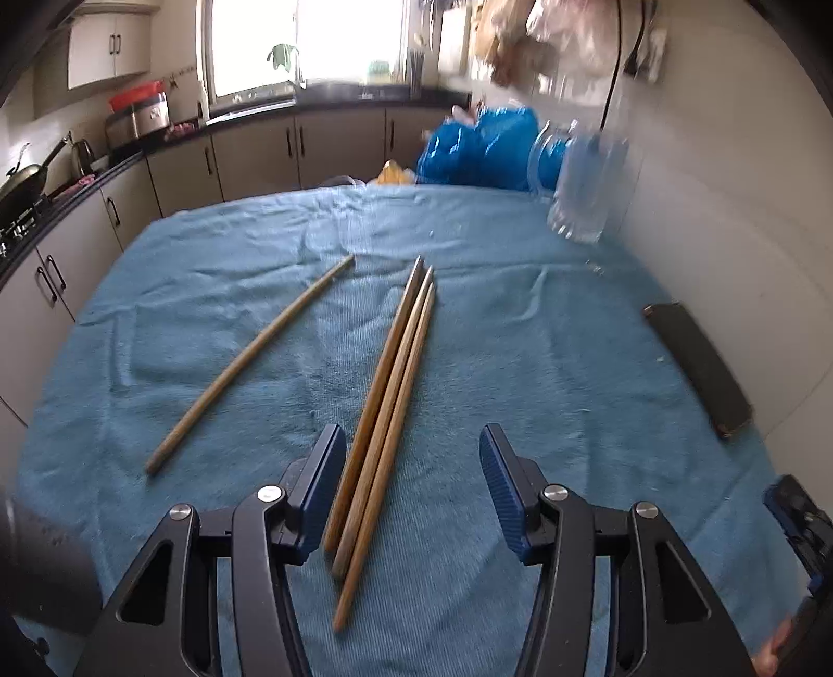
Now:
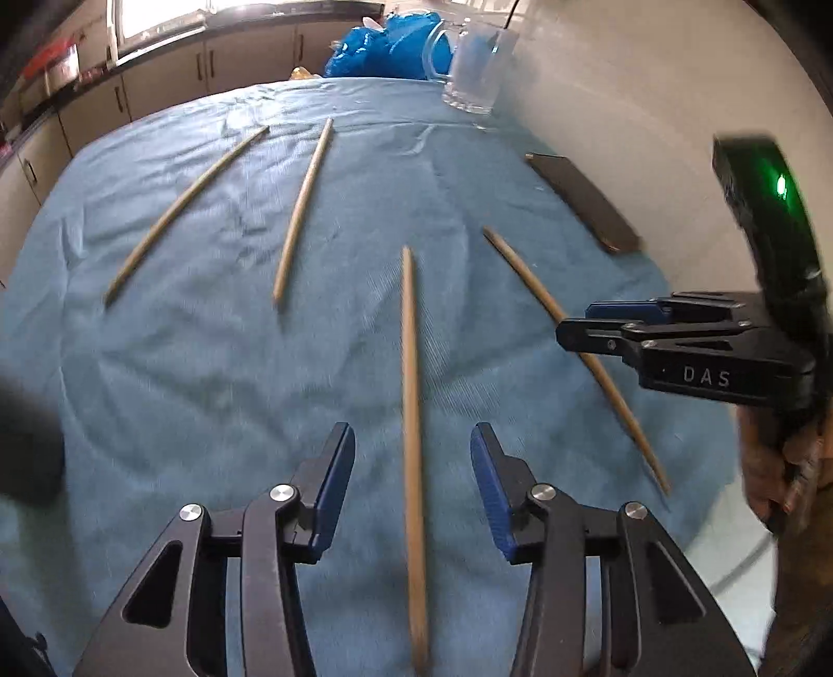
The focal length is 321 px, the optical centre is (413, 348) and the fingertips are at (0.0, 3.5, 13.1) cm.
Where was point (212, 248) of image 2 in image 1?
[274, 453]
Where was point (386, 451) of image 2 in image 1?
out of view
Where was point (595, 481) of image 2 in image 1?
out of view
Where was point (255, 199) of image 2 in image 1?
[332, 384]
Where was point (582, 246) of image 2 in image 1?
[698, 438]
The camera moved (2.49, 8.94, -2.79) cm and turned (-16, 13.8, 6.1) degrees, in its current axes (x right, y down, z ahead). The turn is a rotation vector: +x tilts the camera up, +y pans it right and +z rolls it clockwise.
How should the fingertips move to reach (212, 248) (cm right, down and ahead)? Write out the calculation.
Same point in image 1: (274, 453)
Lens distortion: too large to triangulate
Depth ≈ 17.3 cm
Right of the camera ≈ -13.2 cm
Down from the camera ≈ -6.6 cm
Offset = (right, down, depth) - fingertips = (-13.2, -6.6, 17.3) - (0.0, 3.5, 13.1) = (-13.2, -10.1, 4.2) cm
Between the fingers? no
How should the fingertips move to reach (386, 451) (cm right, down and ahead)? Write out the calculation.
Same point in image 1: out of view, so can't triangulate
Depth ≈ 14.3 cm
Right of the camera ≈ -1.3 cm
Down from the camera ≈ 4.8 cm
Offset = (right, down, depth) - fingertips = (-1.3, 4.8, 14.3) - (0.0, 3.5, 13.1) = (-1.3, 1.3, 1.2) cm
Between the fingers? maybe
